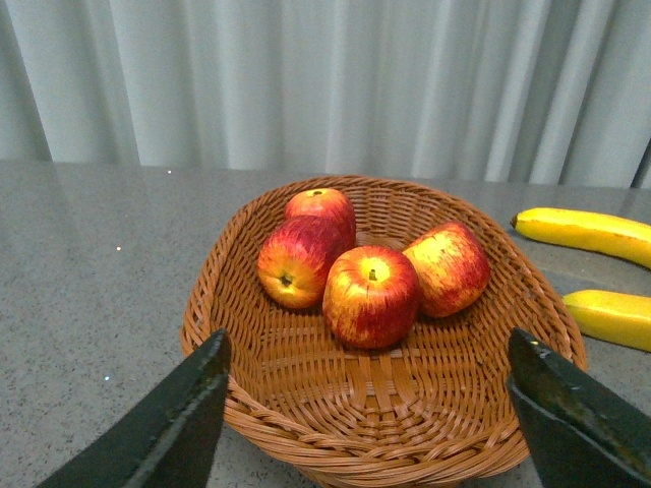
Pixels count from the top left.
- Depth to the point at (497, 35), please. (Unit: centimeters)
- 56.8 cm
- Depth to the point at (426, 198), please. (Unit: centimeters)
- 42.0 cm
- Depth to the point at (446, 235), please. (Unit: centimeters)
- 29.8 cm
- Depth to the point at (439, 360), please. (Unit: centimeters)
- 28.5 cm
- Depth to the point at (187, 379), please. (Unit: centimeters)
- 7.8 cm
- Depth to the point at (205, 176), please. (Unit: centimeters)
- 64.0 cm
